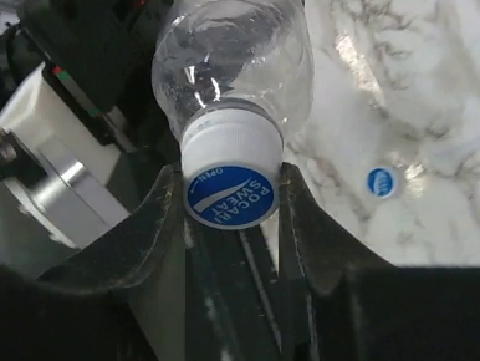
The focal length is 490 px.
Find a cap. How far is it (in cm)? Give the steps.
Location: (231, 147)
Edge pixels: (183, 169), (279, 169)
Size in pixels = 279 - 183 = 96 px
Real size: about 2.6 cm
Depth = focal length * real size / size in pixels = 490 * 2.6 / 96 = 13.3 cm
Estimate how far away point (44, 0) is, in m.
0.19
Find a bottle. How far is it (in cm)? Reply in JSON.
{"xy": [234, 57], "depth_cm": 17.3}
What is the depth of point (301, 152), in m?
0.49
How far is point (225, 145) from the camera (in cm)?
13.2
